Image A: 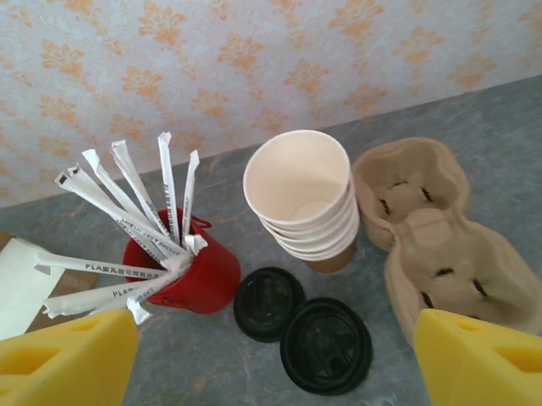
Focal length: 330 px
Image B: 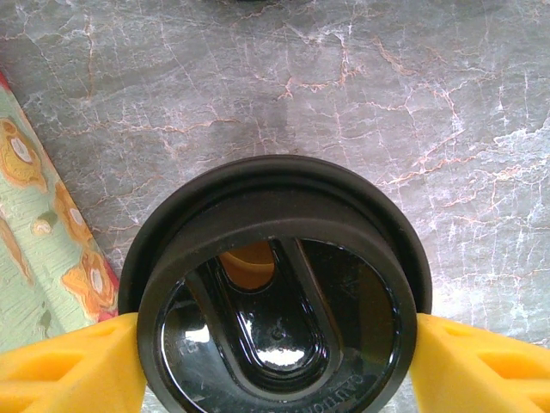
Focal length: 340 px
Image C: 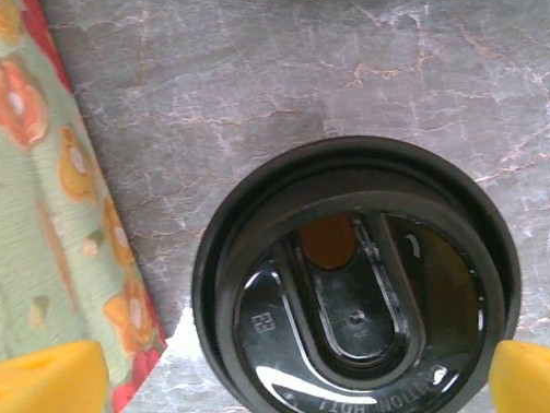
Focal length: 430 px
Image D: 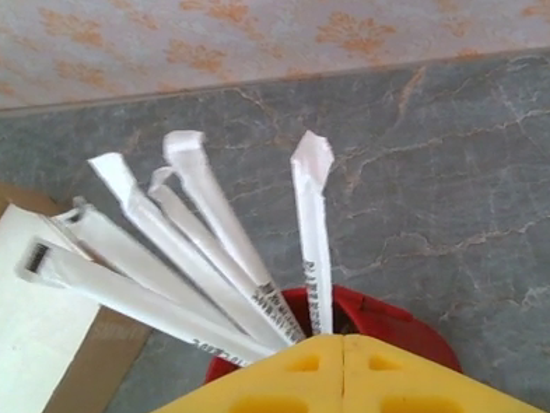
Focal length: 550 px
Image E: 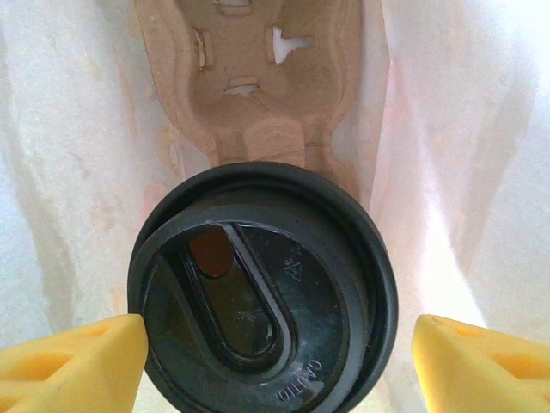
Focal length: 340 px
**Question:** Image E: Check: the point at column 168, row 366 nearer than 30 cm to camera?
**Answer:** Yes.

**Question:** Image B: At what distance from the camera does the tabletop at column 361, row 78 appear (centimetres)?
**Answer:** 18.9 cm.

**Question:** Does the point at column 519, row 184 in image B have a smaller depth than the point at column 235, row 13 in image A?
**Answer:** Yes.

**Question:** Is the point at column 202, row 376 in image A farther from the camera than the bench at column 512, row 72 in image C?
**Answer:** Yes.

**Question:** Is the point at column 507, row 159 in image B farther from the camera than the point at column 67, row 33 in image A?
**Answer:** No.

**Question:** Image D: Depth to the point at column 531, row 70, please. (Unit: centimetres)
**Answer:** 32.6 cm.

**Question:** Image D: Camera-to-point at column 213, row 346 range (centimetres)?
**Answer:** 24.4 cm.

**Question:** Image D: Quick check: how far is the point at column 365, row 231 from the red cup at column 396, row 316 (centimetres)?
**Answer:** 10.6 cm.

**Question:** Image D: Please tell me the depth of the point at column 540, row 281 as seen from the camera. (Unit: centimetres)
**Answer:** 29.6 cm.

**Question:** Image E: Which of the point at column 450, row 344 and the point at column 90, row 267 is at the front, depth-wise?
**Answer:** The point at column 450, row 344.

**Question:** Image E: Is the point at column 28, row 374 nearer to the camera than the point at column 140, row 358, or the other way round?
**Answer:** The point at column 28, row 374.

